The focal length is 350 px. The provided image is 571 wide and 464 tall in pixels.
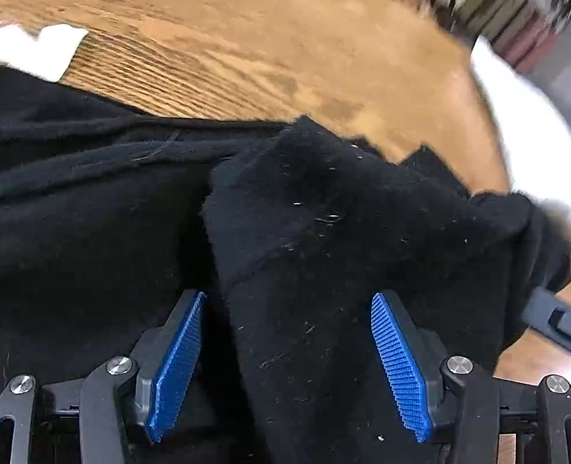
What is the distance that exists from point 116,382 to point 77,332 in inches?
2.51

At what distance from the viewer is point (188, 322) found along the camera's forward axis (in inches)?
3.92

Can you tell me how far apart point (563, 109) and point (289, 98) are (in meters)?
4.383

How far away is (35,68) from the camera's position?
6.50 inches

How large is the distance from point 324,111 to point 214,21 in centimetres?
12.8

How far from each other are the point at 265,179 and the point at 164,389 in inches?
3.56

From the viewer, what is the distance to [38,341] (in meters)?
0.105

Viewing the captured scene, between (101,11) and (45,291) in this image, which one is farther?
(101,11)

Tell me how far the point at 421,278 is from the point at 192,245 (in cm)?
9.6

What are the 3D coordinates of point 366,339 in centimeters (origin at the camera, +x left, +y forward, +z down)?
(-2.9, 12.2, 3.9)

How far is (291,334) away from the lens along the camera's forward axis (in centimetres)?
12.0

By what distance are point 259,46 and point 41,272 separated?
0.823ft

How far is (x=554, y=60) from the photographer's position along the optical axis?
1.837 metres

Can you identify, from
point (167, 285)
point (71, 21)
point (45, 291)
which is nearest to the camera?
point (45, 291)

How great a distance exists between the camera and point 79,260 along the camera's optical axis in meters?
0.122

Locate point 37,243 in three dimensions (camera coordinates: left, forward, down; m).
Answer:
(0.097, 0.113, 0.006)

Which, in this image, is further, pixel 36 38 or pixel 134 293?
pixel 36 38

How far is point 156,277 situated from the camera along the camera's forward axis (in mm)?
141

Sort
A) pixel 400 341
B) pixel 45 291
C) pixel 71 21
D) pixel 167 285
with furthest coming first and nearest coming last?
pixel 71 21 > pixel 167 285 > pixel 45 291 > pixel 400 341

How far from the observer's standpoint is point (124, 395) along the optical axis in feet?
0.223

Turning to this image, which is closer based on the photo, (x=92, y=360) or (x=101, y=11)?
(x=92, y=360)

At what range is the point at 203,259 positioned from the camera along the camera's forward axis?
150mm

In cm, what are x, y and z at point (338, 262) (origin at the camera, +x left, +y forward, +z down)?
(-1.9, 12.5, 1.1)
